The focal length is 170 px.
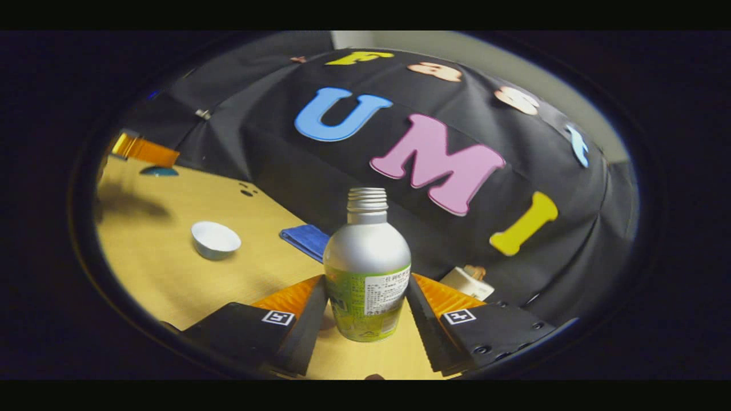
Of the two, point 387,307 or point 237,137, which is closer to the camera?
point 387,307

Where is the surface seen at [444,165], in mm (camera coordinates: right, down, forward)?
(217, -168, 420)

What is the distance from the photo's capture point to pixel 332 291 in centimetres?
11.6

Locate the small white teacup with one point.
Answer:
[215, 239]

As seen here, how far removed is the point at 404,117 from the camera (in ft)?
1.34

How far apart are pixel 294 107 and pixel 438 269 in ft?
2.72

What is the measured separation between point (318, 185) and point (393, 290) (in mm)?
476

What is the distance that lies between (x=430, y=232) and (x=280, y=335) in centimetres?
48.0

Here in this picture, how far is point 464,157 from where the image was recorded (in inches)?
15.66

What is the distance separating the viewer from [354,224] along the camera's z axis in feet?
0.39

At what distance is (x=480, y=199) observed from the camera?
16.34 inches

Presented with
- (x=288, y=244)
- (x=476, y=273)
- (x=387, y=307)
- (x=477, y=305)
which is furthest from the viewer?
(x=476, y=273)

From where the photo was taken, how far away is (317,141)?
0.48m

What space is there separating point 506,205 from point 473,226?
0.15 m

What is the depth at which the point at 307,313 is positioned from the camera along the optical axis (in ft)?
0.27

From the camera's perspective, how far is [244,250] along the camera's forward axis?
0.717ft

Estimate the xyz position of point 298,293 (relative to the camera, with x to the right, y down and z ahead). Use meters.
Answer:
(-0.048, 0.060, 0.105)

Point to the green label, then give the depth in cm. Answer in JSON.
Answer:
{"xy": [355, 301], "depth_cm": 10.7}

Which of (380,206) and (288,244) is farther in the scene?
(288,244)
